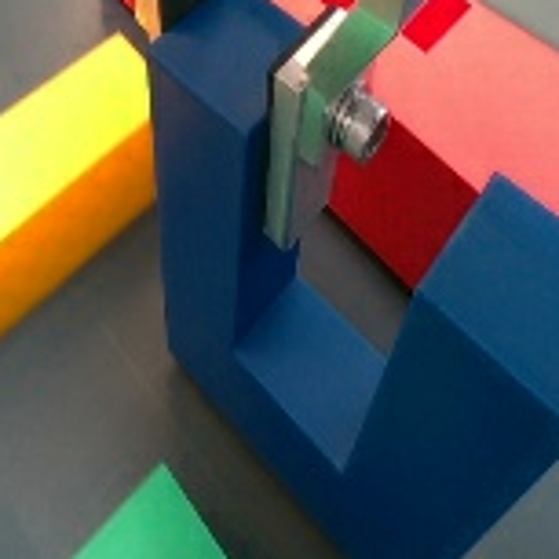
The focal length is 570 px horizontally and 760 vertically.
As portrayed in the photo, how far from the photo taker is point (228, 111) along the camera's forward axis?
130mm

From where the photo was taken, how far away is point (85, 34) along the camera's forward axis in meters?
0.27

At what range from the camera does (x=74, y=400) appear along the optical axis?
7.68 inches

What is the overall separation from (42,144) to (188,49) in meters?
0.08

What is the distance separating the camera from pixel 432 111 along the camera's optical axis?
0.668 ft

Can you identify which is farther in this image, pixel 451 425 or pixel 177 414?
pixel 177 414

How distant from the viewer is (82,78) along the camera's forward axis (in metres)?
0.21

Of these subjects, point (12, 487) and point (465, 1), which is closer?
point (12, 487)

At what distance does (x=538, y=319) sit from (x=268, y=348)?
3.63 inches

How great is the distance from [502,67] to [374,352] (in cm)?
9.5

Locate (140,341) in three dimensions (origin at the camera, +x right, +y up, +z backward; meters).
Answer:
(-0.052, -0.017, -0.208)

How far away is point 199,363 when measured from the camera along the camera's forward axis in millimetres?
205

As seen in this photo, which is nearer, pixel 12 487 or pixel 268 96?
pixel 268 96

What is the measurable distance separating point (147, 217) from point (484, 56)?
0.14 m

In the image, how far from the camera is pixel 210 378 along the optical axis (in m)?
0.20

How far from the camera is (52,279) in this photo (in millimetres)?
207

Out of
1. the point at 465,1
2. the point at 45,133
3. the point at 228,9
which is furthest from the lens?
the point at 465,1

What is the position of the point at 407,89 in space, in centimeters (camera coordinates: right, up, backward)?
(4.4, 5.0, -20.7)

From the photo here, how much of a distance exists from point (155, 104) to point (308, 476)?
10.2 cm

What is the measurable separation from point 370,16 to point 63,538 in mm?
146

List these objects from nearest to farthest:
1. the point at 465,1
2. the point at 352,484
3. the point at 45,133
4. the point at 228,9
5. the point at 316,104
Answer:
the point at 316,104
the point at 228,9
the point at 352,484
the point at 45,133
the point at 465,1

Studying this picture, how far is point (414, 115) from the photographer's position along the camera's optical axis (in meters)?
0.20

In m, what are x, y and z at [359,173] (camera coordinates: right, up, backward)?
(0.030, 0.030, -0.223)
